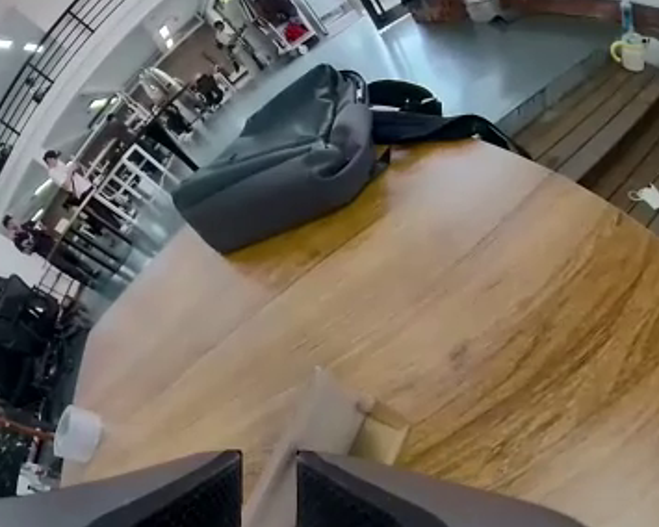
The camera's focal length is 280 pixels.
[request] what depth is the point at (28, 173) at
[reply] 124.2 inches
[request] If I'm looking through this camera, how far away is the point at (459, 275)?
[reply] 9.6 inches
[request] The point at (294, 381) — depth?
[reply] 10.0 inches
[request] Tell me the distance from the viewpoint to the point at (138, 253).
[reply] 103.6 inches
[request] In terms of distance from the camera, does the point at (121, 281) exceed the point at (335, 171)?
[reply] Yes
[request] Compute the depth of the point at (208, 372) in camera coordinates.
[reply] 12.4 inches
